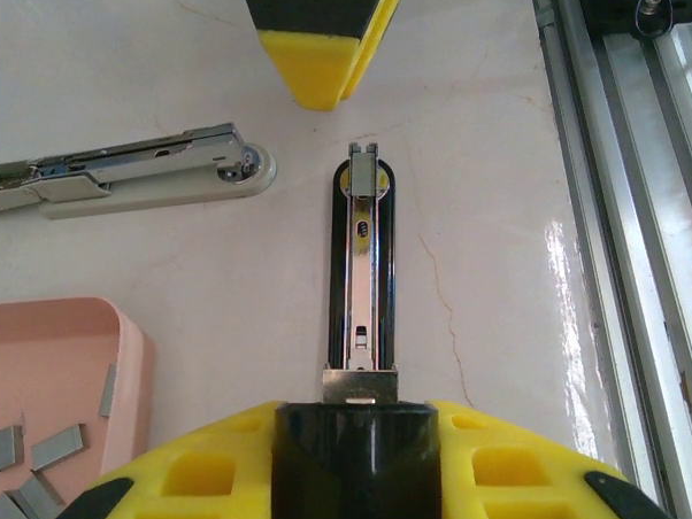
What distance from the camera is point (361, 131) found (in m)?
0.289

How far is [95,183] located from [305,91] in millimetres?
173

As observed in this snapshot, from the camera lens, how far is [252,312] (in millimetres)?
249

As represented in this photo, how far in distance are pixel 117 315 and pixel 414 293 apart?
0.146 meters

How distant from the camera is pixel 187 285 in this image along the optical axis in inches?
10.25

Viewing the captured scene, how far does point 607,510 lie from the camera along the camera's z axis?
0.055 m

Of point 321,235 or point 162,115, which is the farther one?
point 162,115

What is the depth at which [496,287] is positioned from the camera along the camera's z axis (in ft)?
0.778

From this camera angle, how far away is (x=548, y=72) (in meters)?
0.293

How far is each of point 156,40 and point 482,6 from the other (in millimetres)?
247

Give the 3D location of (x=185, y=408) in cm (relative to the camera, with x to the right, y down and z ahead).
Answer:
(-8.2, 7.6, 23.2)

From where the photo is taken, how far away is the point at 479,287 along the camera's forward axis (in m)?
0.238

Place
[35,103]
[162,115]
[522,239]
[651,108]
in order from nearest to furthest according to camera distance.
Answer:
[522,239] → [651,108] → [162,115] → [35,103]

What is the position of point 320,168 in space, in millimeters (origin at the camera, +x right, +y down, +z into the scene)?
(-16, -57, 282)

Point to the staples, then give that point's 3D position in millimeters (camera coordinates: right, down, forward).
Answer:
(58, 446), at (-144, 93, 225)

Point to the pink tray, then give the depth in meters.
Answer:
(63, 341), 0.253 meters

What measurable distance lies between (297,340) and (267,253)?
56 mm

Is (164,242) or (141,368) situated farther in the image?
(164,242)

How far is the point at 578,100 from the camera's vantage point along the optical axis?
0.285 metres
